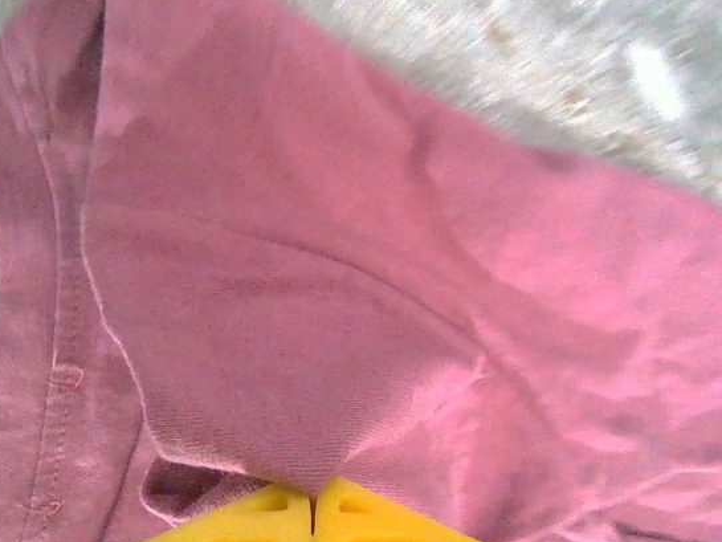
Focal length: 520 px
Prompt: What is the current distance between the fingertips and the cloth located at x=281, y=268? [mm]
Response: 68

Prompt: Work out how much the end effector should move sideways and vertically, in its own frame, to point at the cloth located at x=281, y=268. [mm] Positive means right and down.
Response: -8, -22

